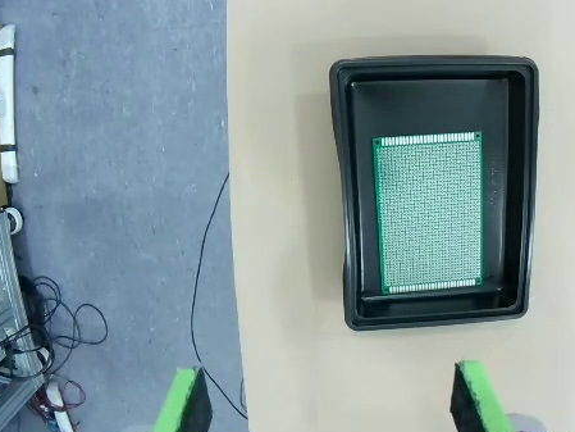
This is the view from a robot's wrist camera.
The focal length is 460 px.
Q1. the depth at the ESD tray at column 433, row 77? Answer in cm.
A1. 29.1 cm

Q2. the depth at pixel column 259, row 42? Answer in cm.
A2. 31.1 cm

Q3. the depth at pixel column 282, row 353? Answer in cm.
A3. 36.9 cm

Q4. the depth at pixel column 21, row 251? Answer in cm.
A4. 138.3 cm

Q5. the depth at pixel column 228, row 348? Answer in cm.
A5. 138.6 cm

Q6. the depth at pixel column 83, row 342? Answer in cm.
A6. 144.7 cm

